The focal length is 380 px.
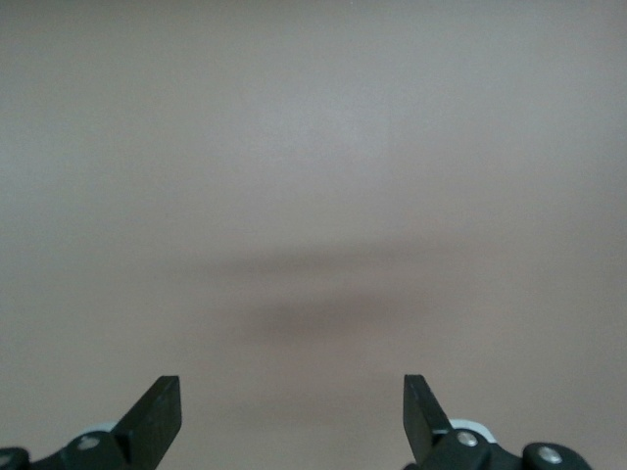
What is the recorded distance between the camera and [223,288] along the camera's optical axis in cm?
55.1

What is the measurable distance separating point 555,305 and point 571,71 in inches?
12.76

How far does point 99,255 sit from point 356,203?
377 millimetres

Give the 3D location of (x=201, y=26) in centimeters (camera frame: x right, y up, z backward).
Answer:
(-15.3, 28.3, -50.2)

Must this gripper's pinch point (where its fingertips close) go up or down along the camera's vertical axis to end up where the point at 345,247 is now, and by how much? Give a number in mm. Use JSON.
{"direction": "up", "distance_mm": 51}

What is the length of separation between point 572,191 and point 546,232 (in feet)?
0.217

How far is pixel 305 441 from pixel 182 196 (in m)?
0.412

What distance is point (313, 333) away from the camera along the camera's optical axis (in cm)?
55.8

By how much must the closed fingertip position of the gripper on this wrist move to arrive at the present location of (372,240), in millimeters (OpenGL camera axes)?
(90, 61, -373)

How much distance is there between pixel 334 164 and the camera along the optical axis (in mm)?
524

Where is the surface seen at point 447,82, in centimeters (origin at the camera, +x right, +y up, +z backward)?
(17.6, 21.0, -50.7)

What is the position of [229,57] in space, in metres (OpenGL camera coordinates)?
(-0.117, 0.244, -0.507)

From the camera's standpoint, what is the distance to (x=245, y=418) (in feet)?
1.897

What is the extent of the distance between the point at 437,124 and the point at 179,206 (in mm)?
374

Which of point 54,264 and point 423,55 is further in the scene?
point 54,264

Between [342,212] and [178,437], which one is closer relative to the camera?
[342,212]

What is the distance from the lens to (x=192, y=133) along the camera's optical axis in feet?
1.709

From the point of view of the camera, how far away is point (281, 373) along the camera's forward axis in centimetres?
56.7

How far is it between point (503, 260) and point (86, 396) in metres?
0.654

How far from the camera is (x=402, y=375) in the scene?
1.853ft

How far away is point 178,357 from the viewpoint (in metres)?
0.566

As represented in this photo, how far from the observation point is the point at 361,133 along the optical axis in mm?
518

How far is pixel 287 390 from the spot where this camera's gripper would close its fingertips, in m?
0.440

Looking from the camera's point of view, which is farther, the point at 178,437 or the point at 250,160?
the point at 178,437

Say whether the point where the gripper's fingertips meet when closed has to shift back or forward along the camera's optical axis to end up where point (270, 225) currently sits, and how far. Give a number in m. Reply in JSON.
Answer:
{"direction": "forward", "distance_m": 0.373}
